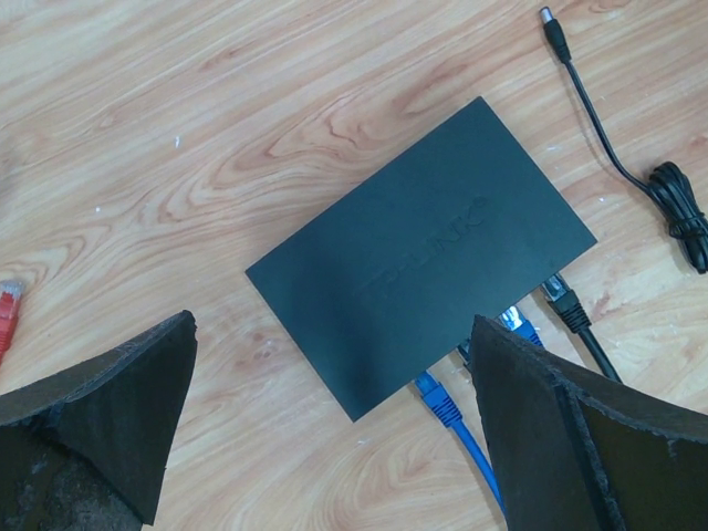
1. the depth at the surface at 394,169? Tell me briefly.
Around 25.7 cm.
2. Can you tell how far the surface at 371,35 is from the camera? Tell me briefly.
28.9 cm from the camera.
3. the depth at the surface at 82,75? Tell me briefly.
Maybe 29.4 cm.
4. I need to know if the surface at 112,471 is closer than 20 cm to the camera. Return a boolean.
True
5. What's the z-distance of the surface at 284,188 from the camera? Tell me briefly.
About 28.5 cm.
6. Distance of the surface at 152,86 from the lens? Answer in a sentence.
It's 29.2 cm away.
